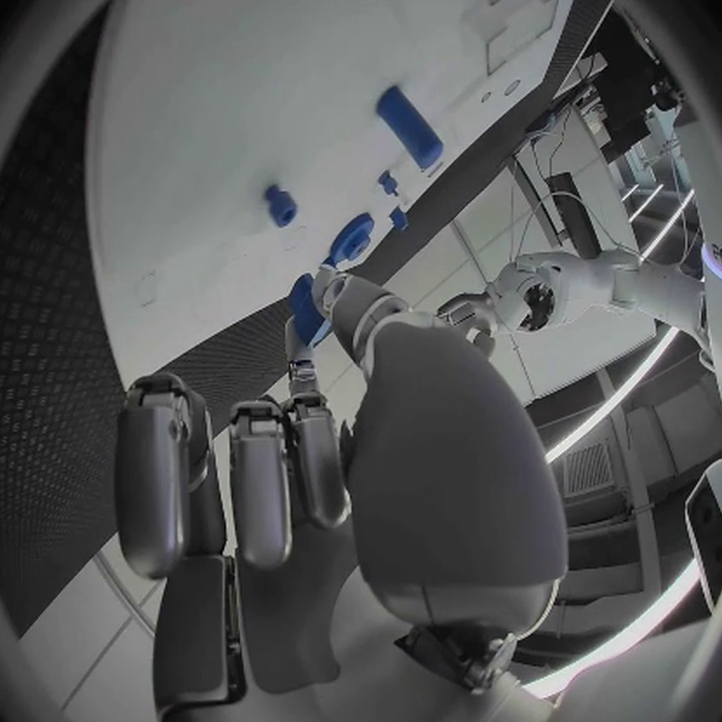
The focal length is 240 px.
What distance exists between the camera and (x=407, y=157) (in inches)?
7.50

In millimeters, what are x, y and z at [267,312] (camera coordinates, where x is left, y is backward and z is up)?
(119, -284, 51)

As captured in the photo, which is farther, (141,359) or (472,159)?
(472,159)

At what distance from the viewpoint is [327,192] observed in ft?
0.53

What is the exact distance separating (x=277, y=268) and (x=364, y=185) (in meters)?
0.10

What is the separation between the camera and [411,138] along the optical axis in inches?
3.85

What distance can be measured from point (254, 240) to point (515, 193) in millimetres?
1686

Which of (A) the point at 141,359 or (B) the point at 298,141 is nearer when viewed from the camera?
(B) the point at 298,141

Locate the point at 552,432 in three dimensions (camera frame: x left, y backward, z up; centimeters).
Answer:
(-284.0, -276.1, -79.3)

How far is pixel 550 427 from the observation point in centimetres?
281.9

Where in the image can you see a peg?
[307, 305]

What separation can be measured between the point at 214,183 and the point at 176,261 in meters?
0.04

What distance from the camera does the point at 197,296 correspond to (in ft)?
0.44

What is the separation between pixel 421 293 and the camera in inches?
64.33

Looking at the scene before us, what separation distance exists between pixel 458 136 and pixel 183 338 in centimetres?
32.2

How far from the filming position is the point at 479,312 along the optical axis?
14.56 inches

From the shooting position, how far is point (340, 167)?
0.14m

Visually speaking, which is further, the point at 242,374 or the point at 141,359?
the point at 242,374
